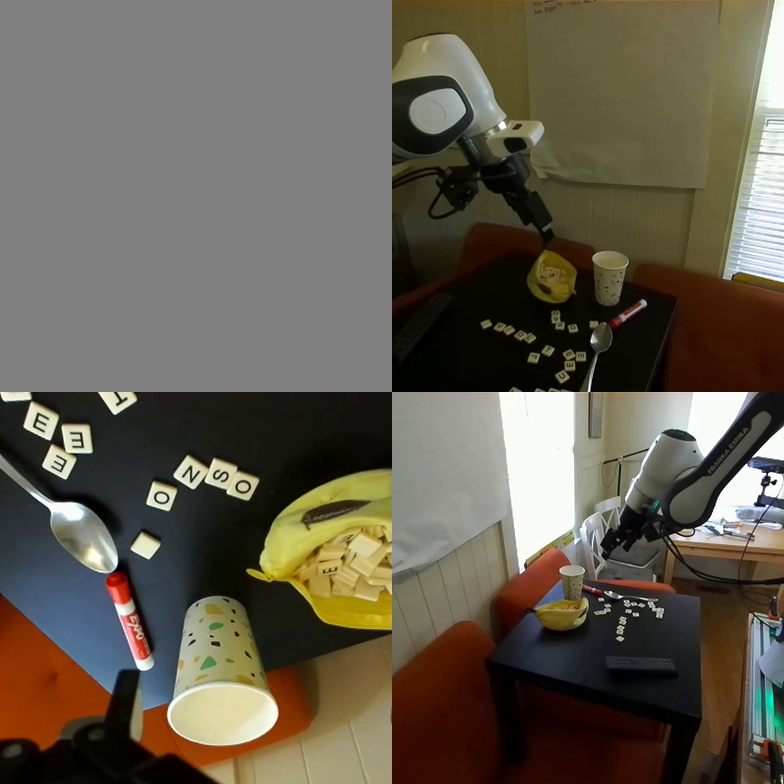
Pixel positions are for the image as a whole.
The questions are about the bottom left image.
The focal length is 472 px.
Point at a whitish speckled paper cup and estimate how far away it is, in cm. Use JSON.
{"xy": [218, 650], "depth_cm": 37.3}
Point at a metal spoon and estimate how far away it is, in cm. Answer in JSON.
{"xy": [81, 534], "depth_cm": 36.8}
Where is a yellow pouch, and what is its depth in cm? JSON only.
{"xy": [385, 495], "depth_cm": 32.2}
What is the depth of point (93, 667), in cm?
50.9
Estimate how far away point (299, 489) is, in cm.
35.3
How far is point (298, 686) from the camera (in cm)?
72.6
